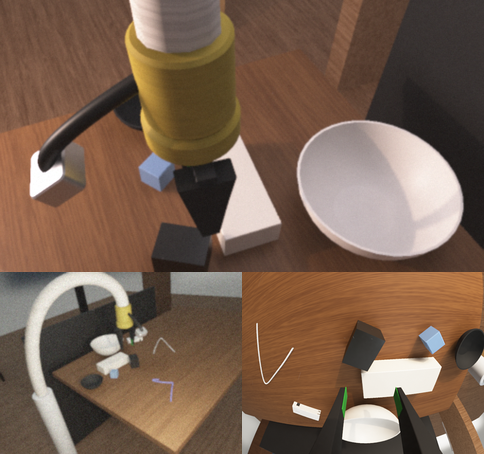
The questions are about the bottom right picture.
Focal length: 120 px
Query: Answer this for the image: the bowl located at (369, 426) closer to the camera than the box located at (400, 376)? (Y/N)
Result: N
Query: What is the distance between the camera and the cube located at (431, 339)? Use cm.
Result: 17.3 centimeters
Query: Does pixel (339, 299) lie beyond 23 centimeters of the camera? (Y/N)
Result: N
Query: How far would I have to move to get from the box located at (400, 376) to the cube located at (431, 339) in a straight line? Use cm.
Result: 8.8 centimeters
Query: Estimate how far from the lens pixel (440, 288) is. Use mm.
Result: 148 millimeters
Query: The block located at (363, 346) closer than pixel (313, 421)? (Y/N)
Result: Y
